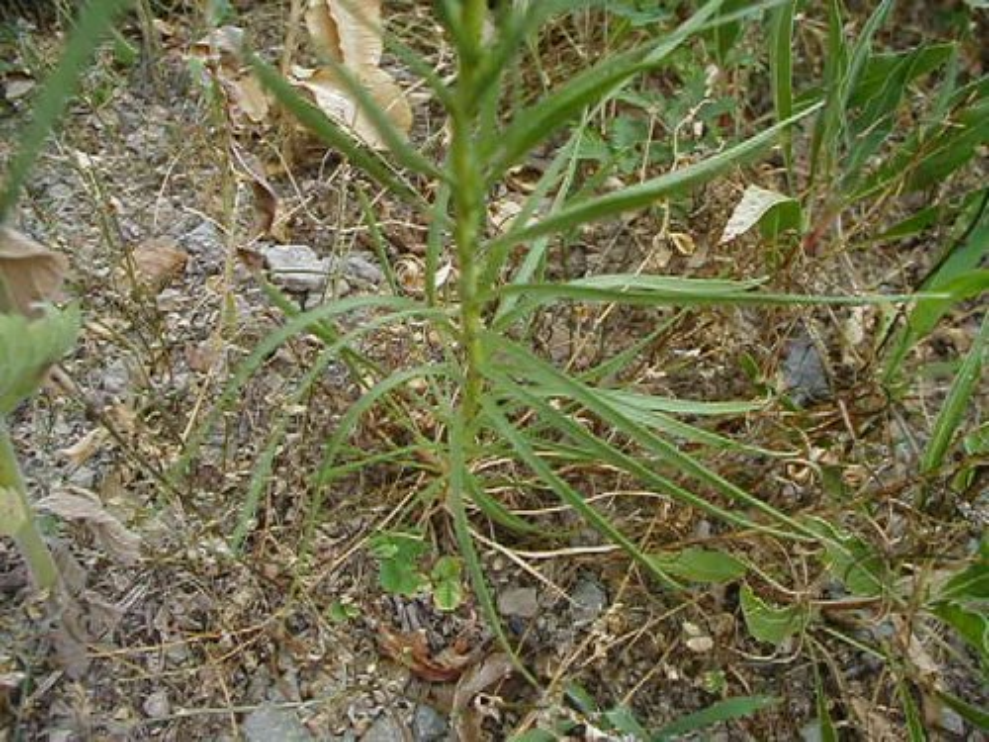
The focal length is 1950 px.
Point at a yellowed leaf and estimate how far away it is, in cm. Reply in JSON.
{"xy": [349, 107], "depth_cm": 66.9}
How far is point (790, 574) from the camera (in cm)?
60.3
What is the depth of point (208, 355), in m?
0.62
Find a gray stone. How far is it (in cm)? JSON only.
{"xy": [806, 372], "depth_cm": 66.2}
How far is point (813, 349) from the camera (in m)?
0.67
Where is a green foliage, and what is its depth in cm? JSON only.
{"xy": [770, 618], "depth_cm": 58.4}
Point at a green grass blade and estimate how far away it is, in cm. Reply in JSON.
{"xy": [647, 190], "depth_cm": 47.6}
